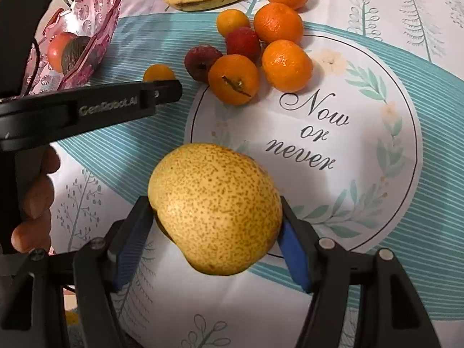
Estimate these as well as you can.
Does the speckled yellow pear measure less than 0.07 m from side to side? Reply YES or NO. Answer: YES.
